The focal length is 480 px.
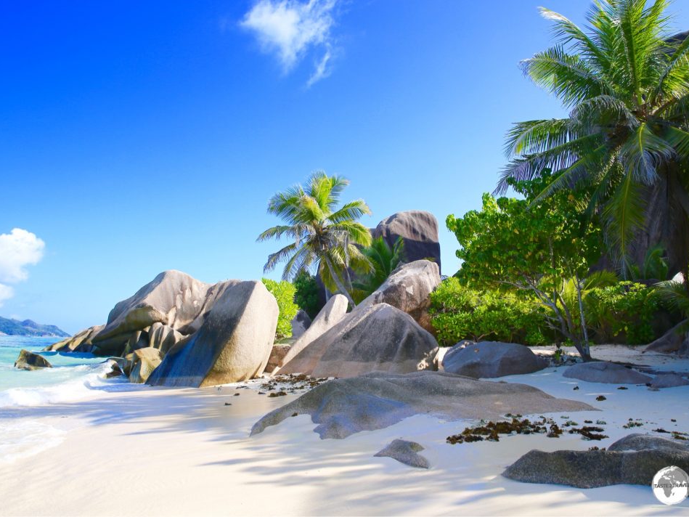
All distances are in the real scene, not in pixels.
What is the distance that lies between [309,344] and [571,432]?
868cm

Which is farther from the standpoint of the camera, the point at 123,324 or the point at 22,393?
the point at 123,324

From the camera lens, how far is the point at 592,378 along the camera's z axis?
8.35 m

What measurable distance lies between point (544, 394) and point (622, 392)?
1.57 meters

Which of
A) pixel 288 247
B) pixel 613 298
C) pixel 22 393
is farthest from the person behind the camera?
pixel 288 247

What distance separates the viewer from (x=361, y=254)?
79.3ft

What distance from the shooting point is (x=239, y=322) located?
10958 millimetres

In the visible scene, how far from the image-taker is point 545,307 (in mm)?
13047

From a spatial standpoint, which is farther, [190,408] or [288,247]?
[288,247]

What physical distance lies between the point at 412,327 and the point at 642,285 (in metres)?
10.6

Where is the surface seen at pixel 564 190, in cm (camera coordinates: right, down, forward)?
(501, -155, 1110)

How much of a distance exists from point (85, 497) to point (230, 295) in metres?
8.34

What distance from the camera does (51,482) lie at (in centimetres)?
381

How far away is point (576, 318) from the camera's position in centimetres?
1463

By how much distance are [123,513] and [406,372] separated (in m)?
7.90

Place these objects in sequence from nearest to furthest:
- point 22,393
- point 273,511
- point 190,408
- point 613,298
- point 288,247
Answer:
point 273,511 → point 190,408 → point 22,393 → point 613,298 → point 288,247

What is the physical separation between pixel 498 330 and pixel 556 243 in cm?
420

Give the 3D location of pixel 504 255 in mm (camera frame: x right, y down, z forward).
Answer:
(3501, -69, 10634)

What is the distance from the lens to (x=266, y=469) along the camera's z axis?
3.73 metres

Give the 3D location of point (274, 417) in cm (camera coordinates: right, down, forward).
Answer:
(-78, 177, 531)

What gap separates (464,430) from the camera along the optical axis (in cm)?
449

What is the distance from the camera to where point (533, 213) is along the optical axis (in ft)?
34.0

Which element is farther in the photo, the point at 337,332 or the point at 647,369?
the point at 337,332
